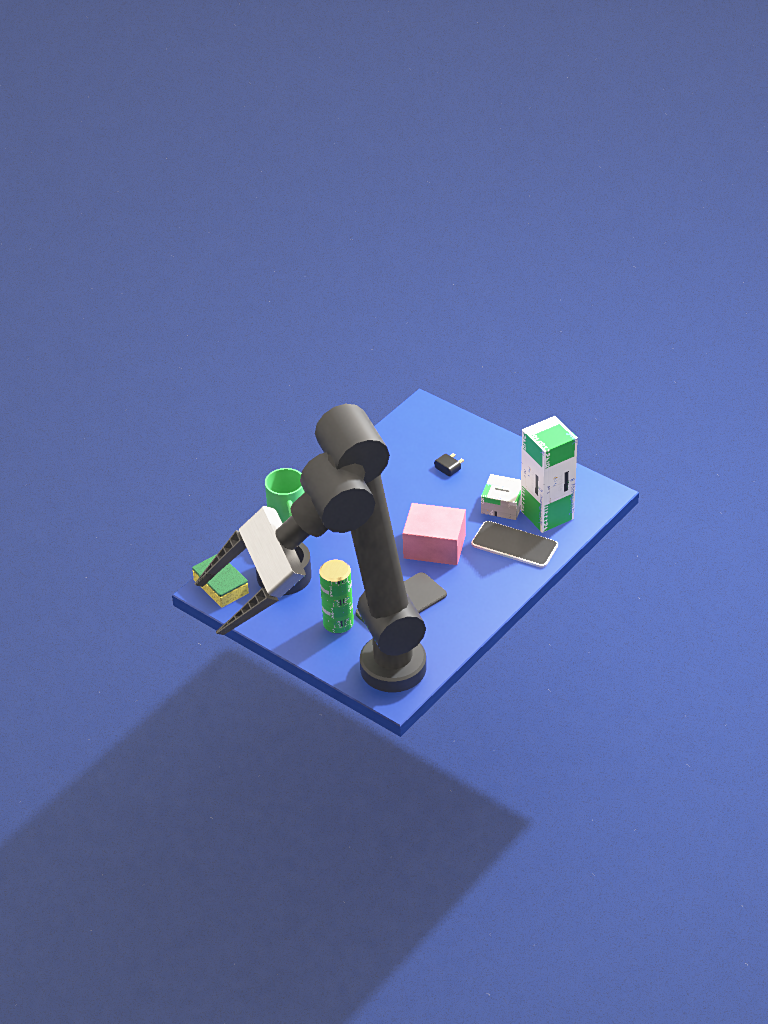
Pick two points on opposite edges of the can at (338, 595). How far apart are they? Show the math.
Actual size: about 5.1 cm
Edges: (321, 597), (351, 595)
Apparent size = sqrt((351 - 321)^2 + (597 - 595)^2) = 30 px
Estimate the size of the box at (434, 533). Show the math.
Actual size: about 10.8 cm
Edges: (403, 530), (464, 537)
Apparent size = sqrt((464 - 403)^2 + (537 - 530)^2) = 61 px
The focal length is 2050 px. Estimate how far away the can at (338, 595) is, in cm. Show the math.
Depth = focal length * actual size / apparent size = 2050 * 5.1 / 30 = 348.5 cm
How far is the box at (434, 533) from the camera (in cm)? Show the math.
Depth = focal length * actual size / apparent size = 2050 * 10.8 / 61 = 363.0 cm
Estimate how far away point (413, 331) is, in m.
5.238
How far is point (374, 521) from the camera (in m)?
3.189
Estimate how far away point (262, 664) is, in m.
4.398
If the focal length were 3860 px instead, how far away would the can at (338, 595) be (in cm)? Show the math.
Depth = focal length * actual size / apparent size = 3860 * 5.1 / 30 = 656.2 cm
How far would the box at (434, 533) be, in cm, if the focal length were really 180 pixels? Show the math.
Depth = focal length * actual size / apparent size = 180 * 10.8 / 61 = 31.9 cm
